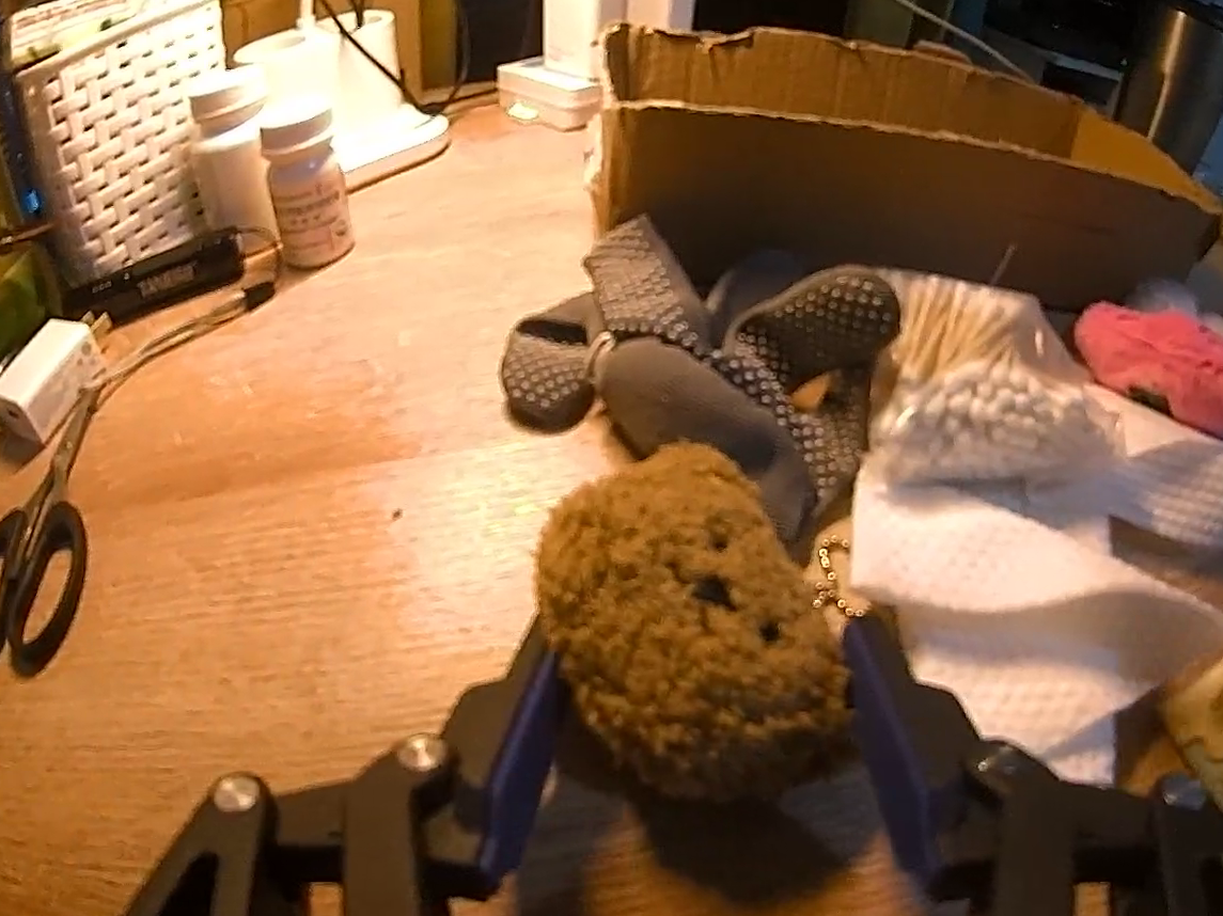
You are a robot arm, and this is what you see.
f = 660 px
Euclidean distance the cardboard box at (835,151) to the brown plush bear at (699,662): 6 inches
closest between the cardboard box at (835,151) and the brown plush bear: The brown plush bear
